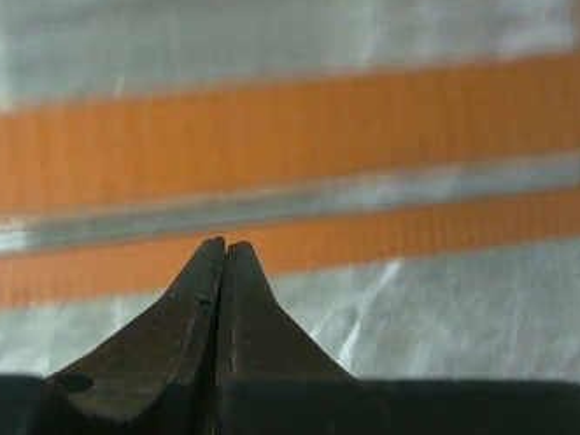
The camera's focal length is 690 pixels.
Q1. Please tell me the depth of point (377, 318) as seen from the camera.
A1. 12 in

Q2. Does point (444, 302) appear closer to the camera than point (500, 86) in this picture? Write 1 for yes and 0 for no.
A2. 0

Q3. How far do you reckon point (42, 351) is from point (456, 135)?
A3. 7 in

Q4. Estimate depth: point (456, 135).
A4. 8 in

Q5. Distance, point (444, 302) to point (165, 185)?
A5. 6 in

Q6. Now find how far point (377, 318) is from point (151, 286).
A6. 4 in

